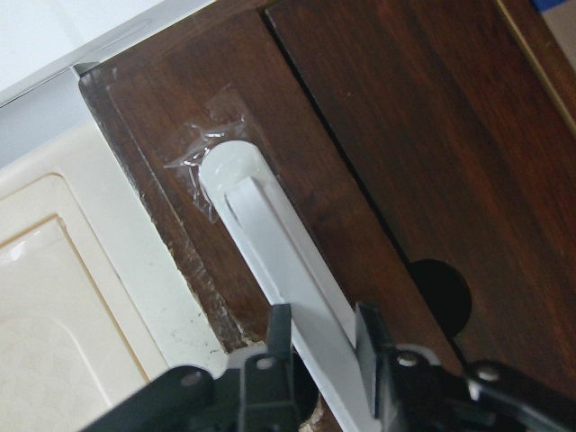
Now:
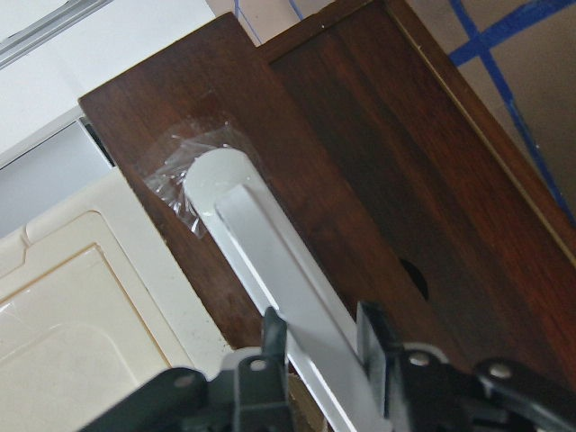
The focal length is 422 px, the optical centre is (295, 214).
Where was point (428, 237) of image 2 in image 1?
[480, 235]
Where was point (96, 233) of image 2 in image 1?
[58, 202]
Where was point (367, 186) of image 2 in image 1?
[406, 164]
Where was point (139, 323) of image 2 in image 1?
[107, 317]
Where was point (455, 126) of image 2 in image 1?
[528, 92]
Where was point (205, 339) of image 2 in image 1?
[188, 343]
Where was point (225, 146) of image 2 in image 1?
moved
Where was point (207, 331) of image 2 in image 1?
[191, 333]
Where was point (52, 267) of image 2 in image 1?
[2, 241]
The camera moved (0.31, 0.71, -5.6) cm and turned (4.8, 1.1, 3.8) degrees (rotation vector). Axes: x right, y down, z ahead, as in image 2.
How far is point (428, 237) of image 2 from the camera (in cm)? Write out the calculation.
In image 1: (480, 235)
Lens distortion: small
With the camera's turn undone = (480, 235) rotated by (-4.8, -1.1, -3.8) degrees = (474, 258)
Shift in x = 474 - 428 = 46 px
Pixels from centre = 474 - 295 = 179 px
Depth = (focal length * move right - pixels from centre * move ahead) / shift = (422 * 0.31 - 179 * (-5.6)) / 46 = (130.82 - (-1002.4)) / 46 = 1133.22 / 46 = 24.6 cm
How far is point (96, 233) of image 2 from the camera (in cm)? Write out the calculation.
In image 1: (58, 202)
Lens distortion: small
With the camera's turn undone = (58, 202) rotated by (-4.8, -1.1, -3.8) degrees = (47, 254)
Shift in x = 47 - 96 = -49 px
Pixels from centre = 47 - 295 = -248 px
Depth = (focal length * move right - pixels from centre * move ahead) / shift = (422 * 0.31 - (-248) * (-5.6)) / (-49) = (130.82 - 1388.8) / (-49) = -1257.98 / (-49) = 25.7 cm
